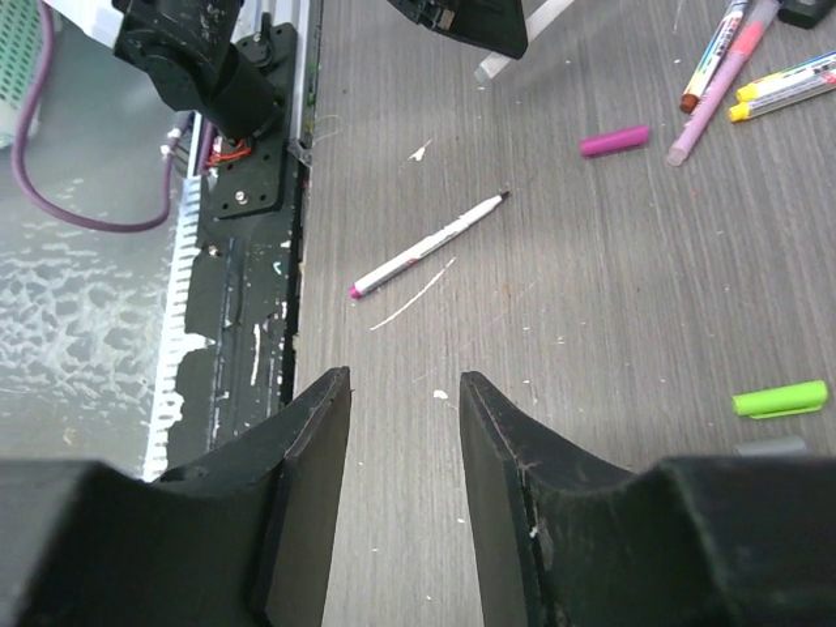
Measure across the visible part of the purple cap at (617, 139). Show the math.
Physical span ≈ 4.2 cm
Endpoints: (581, 148), (648, 133)
Apparent span = √((648 − 581)² + (148 − 133)²) = 69 px
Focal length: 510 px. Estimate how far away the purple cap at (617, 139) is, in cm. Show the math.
Depth = focal length × physical span / apparent span = 510 × 4.2 / 69 = 31.0 cm
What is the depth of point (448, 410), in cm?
33.7
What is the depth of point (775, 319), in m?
0.282
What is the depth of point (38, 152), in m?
0.596
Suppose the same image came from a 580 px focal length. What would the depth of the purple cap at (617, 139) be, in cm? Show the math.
Depth = focal length × physical span / apparent span = 580 × 4.2 / 69 = 35.3 cm
